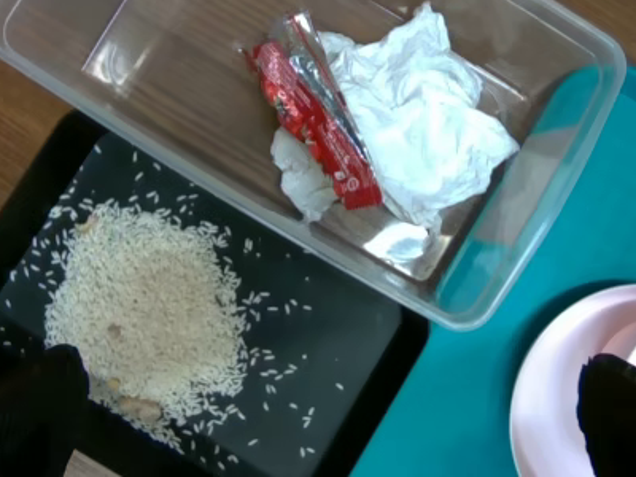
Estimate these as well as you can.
Question: Which do the jaws come closer to, the black tray at <334, 358> or the red wrapper at <320, 120>?
Answer: the red wrapper

